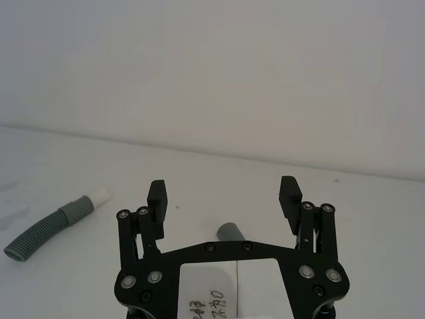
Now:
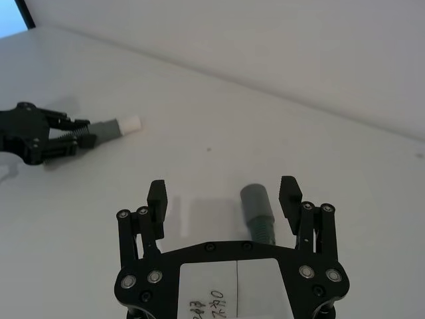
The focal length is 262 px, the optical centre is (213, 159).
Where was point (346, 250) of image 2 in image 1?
hidden
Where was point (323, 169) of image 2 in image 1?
[270, 196]
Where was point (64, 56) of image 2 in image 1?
[1, 131]
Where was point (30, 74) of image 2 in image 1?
out of view
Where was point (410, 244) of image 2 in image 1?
[348, 239]
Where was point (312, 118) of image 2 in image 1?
[251, 157]
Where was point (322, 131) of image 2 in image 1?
[261, 166]
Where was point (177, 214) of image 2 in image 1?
hidden
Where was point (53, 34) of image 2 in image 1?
out of view
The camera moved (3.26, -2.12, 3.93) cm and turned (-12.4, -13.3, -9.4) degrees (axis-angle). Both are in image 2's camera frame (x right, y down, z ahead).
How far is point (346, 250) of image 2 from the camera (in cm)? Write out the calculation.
Match in image 1: hidden, so can't triangulate
Depth ≈ 26.9 cm
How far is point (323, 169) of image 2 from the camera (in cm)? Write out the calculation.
Match in image 1: (270, 196)
Lens distortion: small
Corrected for the turn = (270, 196) rotated by (12.4, 13.3, 9.4) degrees = (334, 154)
Disparity in y = 154 - 169 = -15 px
Pixels from centre = 154 - 159 = -5 px
Depth = (focal length * move down - pixels from centre * move ahead) / disparity = (262 * (-2.12) - (-5) * 3.93) / (-15) = (-555.44 - (-19.65)) / (-15) = -535.79 / (-15) = 35.7 cm
